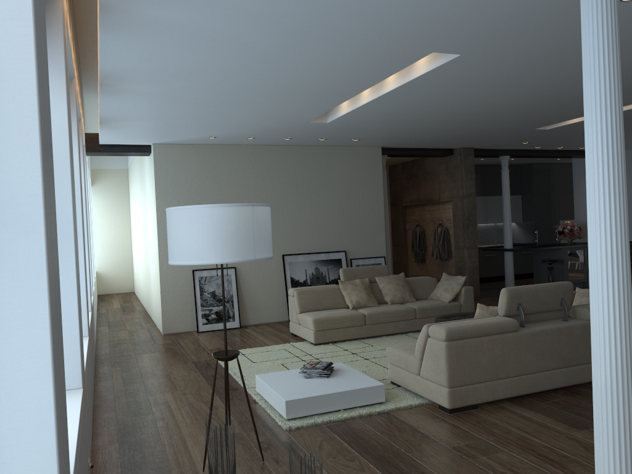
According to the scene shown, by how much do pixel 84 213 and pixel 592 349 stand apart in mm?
5821

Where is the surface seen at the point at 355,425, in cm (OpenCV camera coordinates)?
(31, 147, 427)

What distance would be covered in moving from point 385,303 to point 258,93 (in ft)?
12.5

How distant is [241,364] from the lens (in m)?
6.34

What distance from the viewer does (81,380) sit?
321 centimetres

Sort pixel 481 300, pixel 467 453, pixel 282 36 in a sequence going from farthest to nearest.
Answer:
pixel 481 300 → pixel 282 36 → pixel 467 453

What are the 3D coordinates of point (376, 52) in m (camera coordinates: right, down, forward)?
(0.50, -1.54, 4.57)

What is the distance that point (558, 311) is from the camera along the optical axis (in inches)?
203

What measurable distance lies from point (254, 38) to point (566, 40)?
2.56 meters

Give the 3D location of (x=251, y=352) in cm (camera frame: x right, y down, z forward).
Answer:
(-82, 147, 697)

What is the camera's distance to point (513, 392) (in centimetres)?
462

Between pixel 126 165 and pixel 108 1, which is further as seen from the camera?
pixel 126 165

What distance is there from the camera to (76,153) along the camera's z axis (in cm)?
489

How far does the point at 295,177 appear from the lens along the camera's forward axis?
30.8 feet

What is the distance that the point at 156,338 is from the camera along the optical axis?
8.31 m

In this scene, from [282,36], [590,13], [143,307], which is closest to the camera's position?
[590,13]

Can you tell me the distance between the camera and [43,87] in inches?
64.1

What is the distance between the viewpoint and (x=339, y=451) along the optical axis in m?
3.79

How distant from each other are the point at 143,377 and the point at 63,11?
4.05 meters

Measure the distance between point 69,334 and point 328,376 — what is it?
249 centimetres

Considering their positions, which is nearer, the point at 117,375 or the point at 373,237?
the point at 117,375

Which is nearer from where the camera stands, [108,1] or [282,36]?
[108,1]

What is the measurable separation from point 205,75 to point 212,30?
3.72ft
